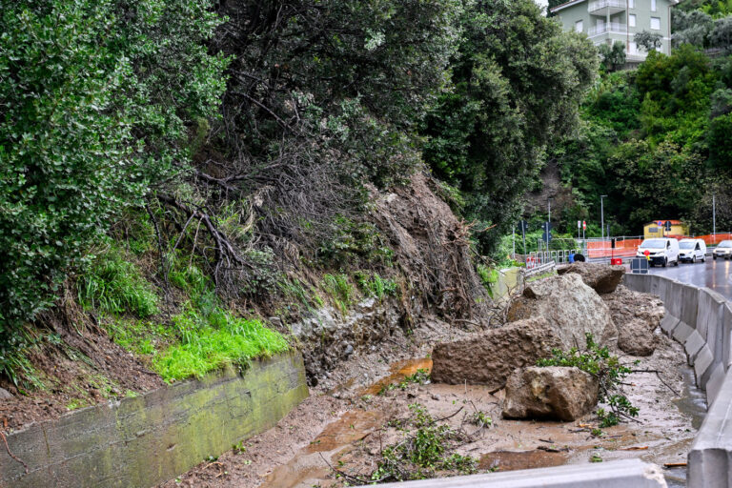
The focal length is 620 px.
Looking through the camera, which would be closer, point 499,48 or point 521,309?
point 521,309

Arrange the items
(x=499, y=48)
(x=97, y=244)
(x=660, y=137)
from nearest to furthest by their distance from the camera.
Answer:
(x=97, y=244)
(x=499, y=48)
(x=660, y=137)

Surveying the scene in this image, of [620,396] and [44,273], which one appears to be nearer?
[44,273]

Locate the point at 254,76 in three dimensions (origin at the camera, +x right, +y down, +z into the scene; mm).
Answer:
(-1824, -2747, 10227)

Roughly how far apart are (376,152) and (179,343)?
527cm

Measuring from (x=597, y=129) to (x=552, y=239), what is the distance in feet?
67.6

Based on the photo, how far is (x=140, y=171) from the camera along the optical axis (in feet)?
20.3

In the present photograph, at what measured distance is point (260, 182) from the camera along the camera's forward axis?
9.70 m

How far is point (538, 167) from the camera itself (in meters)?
23.1

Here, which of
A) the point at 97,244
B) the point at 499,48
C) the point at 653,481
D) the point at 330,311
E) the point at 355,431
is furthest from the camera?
the point at 499,48

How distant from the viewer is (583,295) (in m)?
10.9

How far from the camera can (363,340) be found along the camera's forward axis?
10828mm

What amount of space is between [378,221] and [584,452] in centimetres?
845

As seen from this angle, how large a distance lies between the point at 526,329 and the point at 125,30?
6272 mm

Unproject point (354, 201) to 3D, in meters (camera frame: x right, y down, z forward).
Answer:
(-0.21, -0.75, 10.96)

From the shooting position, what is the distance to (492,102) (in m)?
19.2

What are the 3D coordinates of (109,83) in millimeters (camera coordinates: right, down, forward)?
(-2177, -1361, 5277)

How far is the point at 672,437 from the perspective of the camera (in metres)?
6.14

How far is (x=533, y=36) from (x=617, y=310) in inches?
414

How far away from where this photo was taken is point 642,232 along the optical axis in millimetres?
65875

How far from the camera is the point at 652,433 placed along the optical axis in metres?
6.38

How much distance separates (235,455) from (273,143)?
209 inches

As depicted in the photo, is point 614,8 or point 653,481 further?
point 614,8
